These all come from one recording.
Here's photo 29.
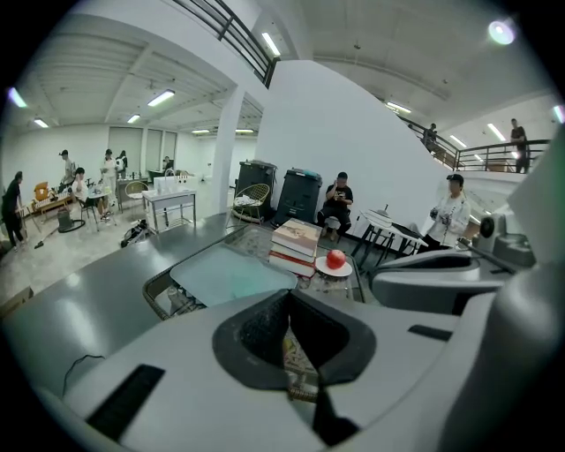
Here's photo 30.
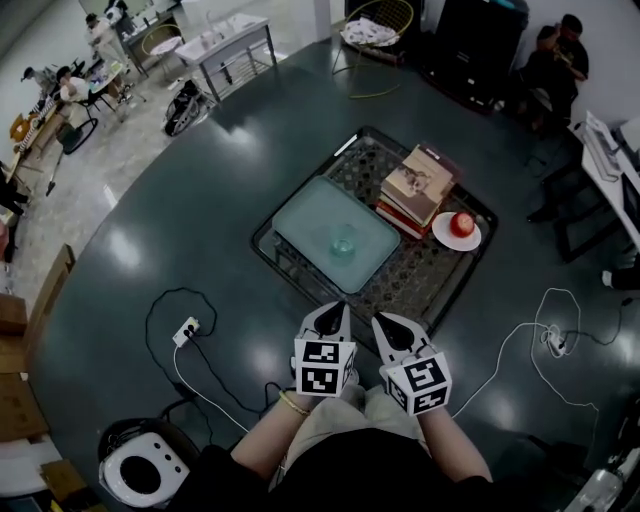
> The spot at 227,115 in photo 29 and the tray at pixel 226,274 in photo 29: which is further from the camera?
spot at 227,115 in photo 29
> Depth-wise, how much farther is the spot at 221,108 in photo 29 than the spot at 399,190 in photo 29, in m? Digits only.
0.86
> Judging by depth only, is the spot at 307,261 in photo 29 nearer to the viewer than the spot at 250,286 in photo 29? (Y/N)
N
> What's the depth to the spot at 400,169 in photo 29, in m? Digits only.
1.97
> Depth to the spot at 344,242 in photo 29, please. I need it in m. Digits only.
2.41
